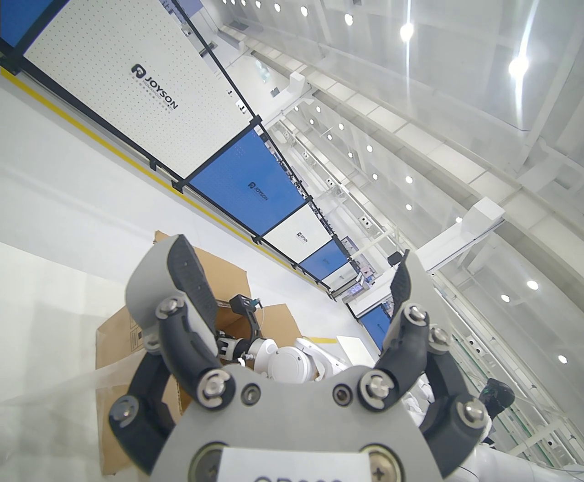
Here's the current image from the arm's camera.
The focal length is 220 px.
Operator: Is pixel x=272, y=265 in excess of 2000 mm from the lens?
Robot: Yes.
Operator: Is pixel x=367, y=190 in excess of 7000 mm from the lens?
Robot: Yes.
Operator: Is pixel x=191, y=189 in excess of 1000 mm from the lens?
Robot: Yes.
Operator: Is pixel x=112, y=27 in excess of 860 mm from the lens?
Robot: Yes.
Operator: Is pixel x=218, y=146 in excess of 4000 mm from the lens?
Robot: No.
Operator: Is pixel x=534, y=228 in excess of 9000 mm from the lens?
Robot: No.
